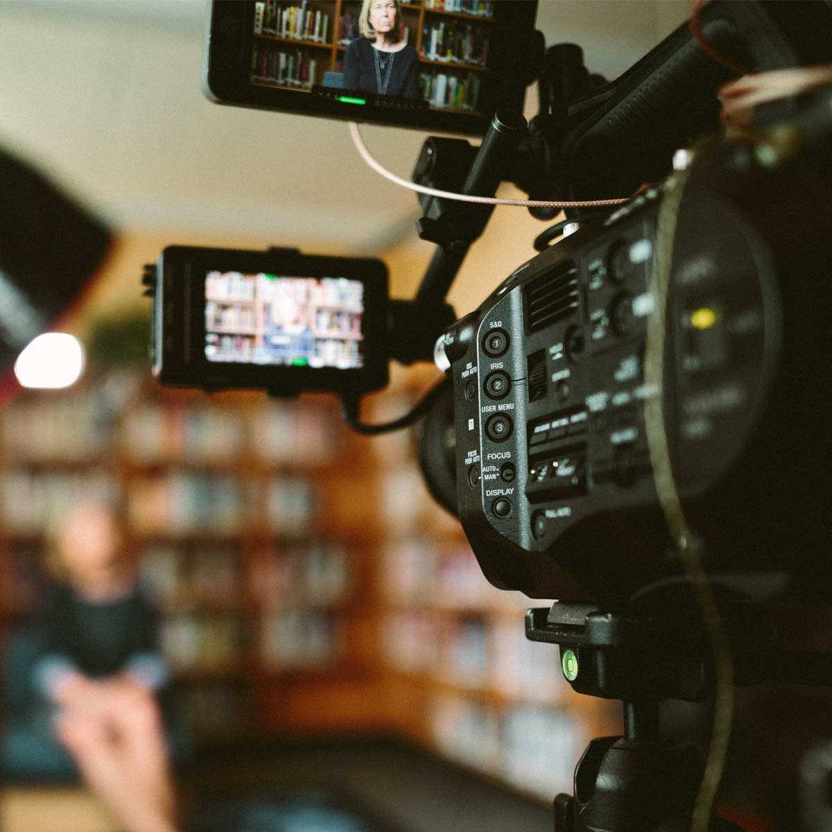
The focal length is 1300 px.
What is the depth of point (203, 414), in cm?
594.8
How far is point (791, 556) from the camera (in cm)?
101.0
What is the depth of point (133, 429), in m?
5.771
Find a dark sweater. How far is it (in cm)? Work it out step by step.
Pixel: (97, 631)
Endpoints: (39, 627), (157, 636)
Span in pixels = sqrt((157 - 39)**2 + (636 - 627)**2) = 118 px
Real span ~ 42.0 cm
Distance = focal length * real span / span in pixels = 1300 * 42.0 / 118 = 462.7 cm
